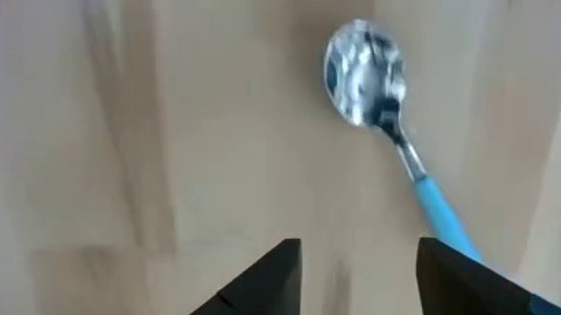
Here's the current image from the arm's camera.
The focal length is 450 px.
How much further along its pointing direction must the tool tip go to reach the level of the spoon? 73 mm
